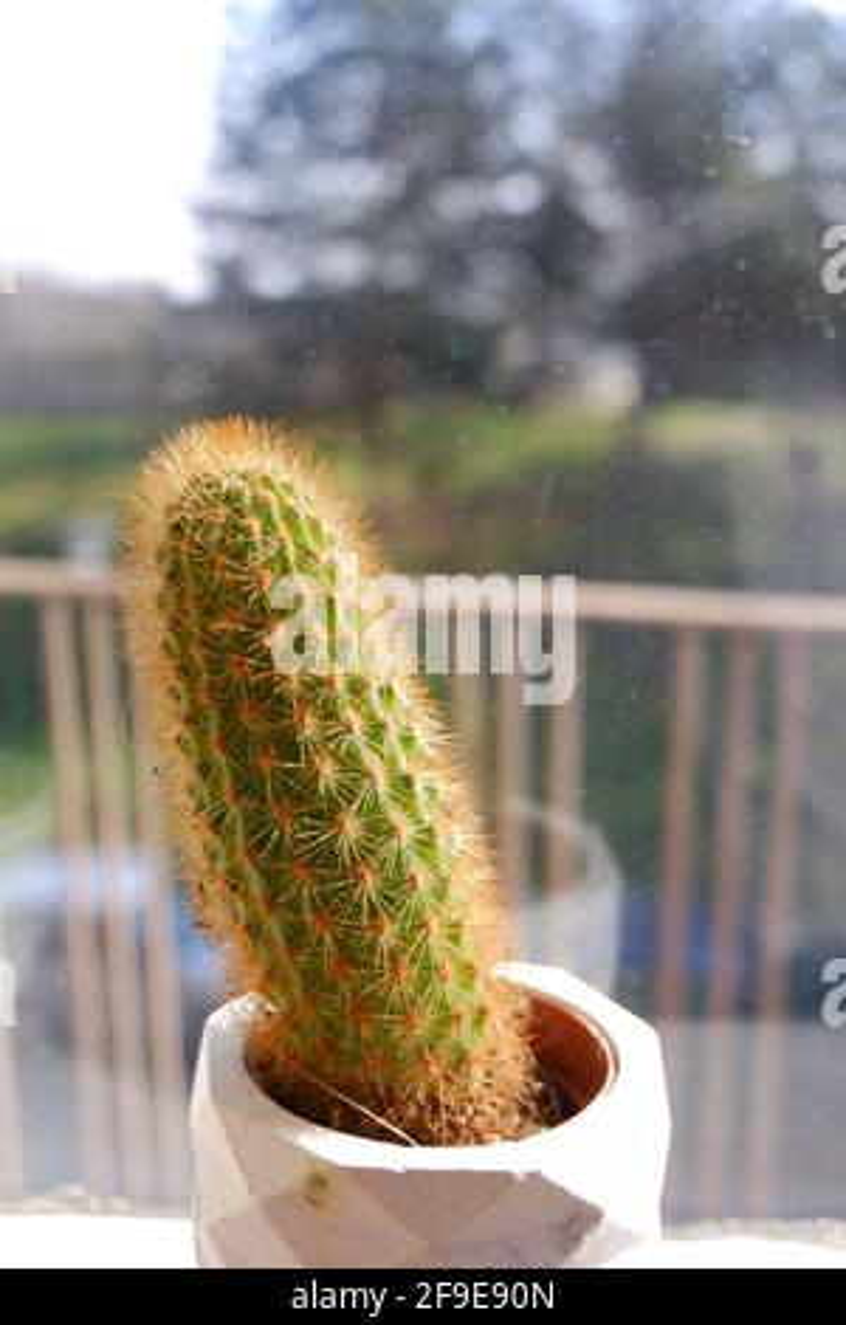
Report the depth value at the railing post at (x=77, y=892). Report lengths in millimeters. Approx. 2739 mm
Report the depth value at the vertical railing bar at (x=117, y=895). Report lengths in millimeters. Approx. 2767 mm
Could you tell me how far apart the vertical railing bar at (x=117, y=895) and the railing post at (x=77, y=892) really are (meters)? Approx. 0.060 m
